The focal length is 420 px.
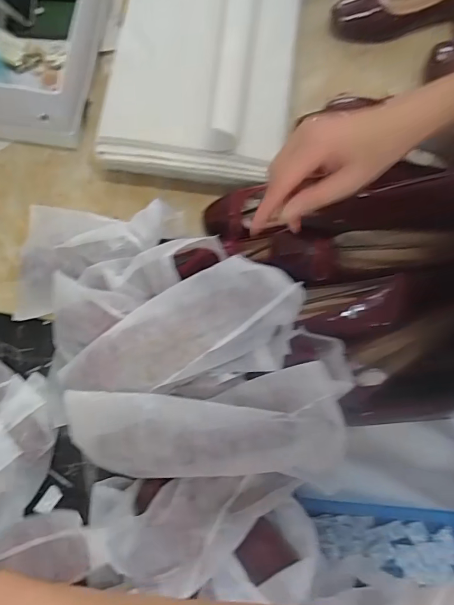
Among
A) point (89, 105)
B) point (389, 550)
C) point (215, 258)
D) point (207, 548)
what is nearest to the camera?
point (207, 548)

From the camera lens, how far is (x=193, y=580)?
0.410 m

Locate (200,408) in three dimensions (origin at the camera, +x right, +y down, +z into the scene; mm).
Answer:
(-30, 117, 448)

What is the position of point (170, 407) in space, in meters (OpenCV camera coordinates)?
(-0.062, 0.116, 0.443)

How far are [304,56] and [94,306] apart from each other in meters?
0.585

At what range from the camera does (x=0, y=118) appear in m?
0.626

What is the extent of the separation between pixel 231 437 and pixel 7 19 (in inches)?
29.96

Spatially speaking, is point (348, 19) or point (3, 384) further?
point (348, 19)

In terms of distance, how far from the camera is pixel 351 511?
54.1 cm

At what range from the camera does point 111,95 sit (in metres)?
0.733

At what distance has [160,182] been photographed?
2.247ft

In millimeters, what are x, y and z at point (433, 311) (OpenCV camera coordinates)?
(246, 14, 536)

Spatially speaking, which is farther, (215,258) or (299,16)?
(299,16)

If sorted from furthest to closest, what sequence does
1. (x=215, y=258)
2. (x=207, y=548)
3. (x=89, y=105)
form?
(x=89, y=105), (x=215, y=258), (x=207, y=548)

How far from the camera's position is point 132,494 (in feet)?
1.667

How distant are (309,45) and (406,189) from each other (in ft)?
1.356

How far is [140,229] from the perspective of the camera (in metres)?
0.570

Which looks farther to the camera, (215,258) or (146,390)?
(215,258)

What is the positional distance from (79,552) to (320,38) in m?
0.873

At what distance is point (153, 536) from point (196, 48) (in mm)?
769

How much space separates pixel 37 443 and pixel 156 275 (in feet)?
0.925

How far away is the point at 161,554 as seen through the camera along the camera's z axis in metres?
0.409

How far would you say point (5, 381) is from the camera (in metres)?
0.545
